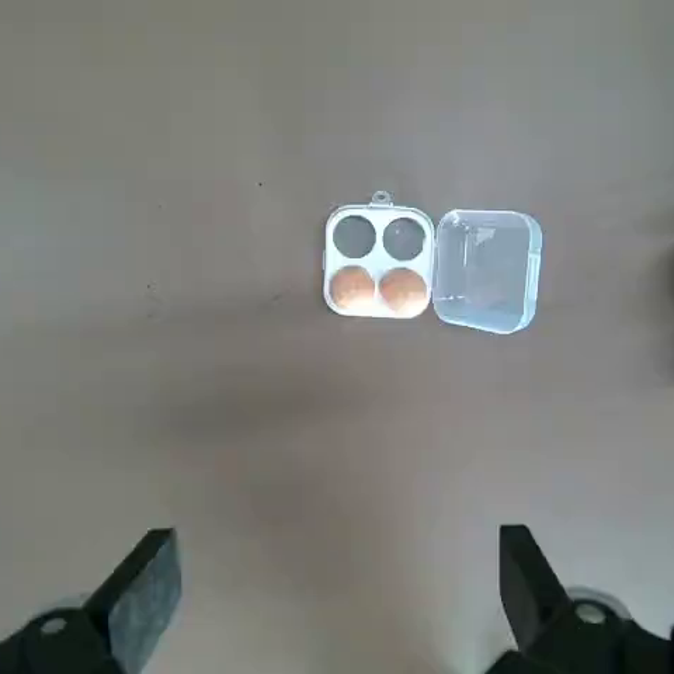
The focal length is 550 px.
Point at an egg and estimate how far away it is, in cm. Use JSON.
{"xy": [405, 291], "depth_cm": 49.7}
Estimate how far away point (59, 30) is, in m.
0.497
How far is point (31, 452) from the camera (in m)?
0.572
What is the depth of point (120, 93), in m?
0.507
